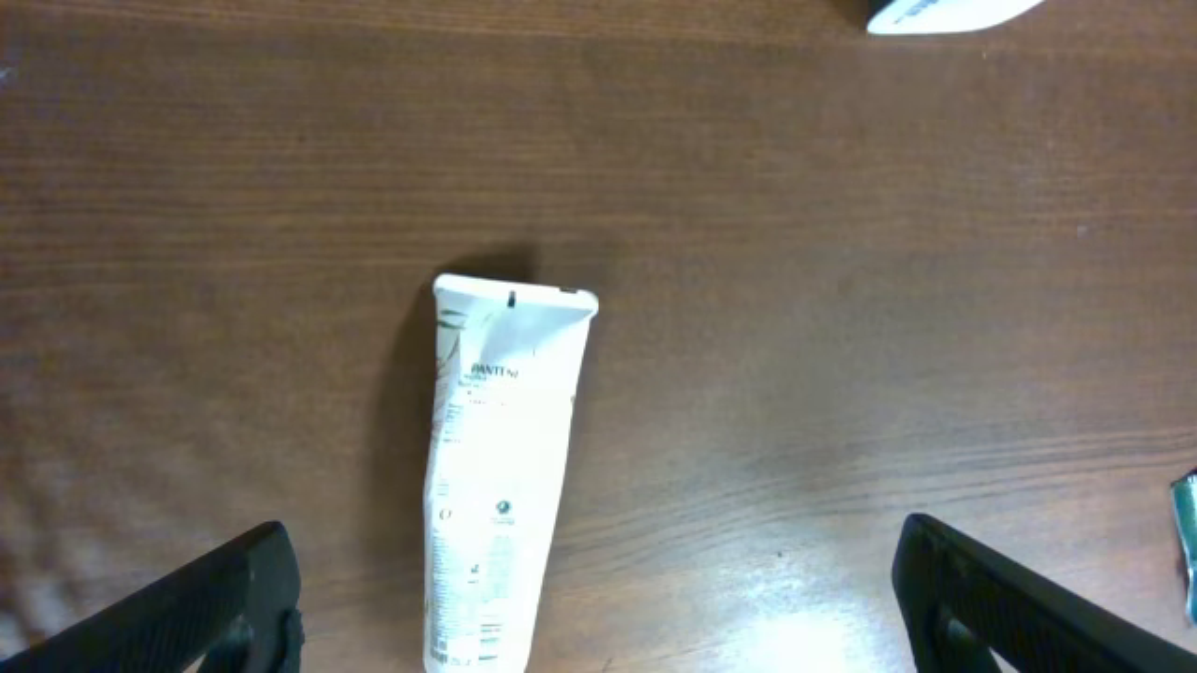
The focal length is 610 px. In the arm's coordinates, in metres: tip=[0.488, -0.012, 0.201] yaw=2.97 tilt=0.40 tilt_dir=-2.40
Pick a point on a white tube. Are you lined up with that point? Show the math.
White tube: at (513, 326)
Where the gripper would land: (495, 360)
Error right in the image: about 0.008 m
Error up in the image: about 0.015 m
Image right, in the arm's axes = (cos(yaw), sin(yaw)) = (cos(2.97), sin(2.97)) = (-0.985, 0.171)
Image up, in the arm's axes = (-sin(yaw), cos(yaw)) = (-0.171, -0.985)
Move = error right * image right + error up * image up = 0.008 * (-0.985, 0.171) + 0.015 * (-0.171, -0.985) = (-0.010, -0.013) m
Goal = tip + move = (0.488, -0.012) + (-0.010, -0.013) = (0.478, -0.025) m
Length of the move = sqrt((-0.010)^2 + (-0.013)^2) = 0.016 m
Lined up (within 0.02 m)? 0.016 < 0.02, so yes
